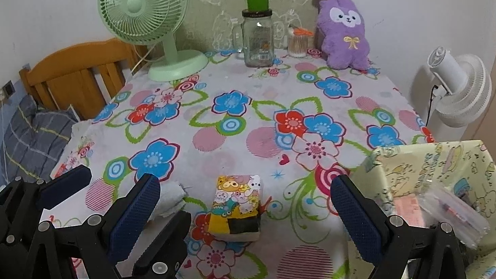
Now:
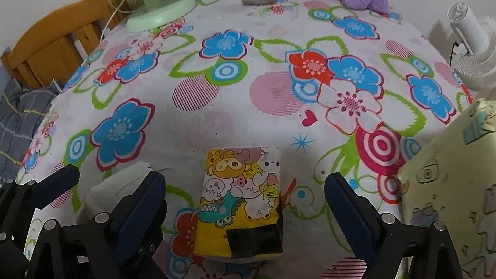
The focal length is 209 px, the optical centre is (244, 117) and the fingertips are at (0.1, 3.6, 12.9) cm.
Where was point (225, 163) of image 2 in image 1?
[228, 183]
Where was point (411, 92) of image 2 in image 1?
[368, 139]
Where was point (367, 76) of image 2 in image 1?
[333, 129]
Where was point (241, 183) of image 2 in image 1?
[237, 194]
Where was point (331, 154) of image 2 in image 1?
[296, 182]
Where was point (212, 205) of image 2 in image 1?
[220, 206]
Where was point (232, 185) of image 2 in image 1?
[232, 195]
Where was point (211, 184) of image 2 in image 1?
[219, 194]
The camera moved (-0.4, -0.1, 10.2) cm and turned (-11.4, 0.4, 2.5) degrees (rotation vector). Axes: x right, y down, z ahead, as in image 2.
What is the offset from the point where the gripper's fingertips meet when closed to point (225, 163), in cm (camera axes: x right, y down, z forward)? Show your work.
Same point in image 1: (228, 183)
Lens distortion: too large to triangulate
Depth by eye ≈ 13.4 cm
Right of the camera = (x - centre x) · depth / focal length = (225 - 244) · 13.4 / 209 = -1.2 cm
Down from the camera = (y - centre y) · depth / focal length = (163 - 117) · 13.4 / 209 = 2.9 cm
Offset = (right, down, depth) - fingertips = (-1.2, 2.9, 13.4) - (0.1, 3.6, 12.9) = (-1.3, -0.7, 0.5) cm
Between the fingers? maybe
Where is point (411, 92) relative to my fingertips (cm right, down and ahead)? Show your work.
Same point in image 1: (368, 139)
Lens distortion: too large to triangulate
Depth by eye ≈ 18.7 cm
Right of the camera ≈ 19.8 cm
Down from the camera ≈ -3.0 cm
Offset = (right, down, depth) - fingertips = (19.8, -3.0, 18.7) - (0.1, 3.6, 12.9) = (19.7, -6.6, 5.8) cm
Between the fingers? no
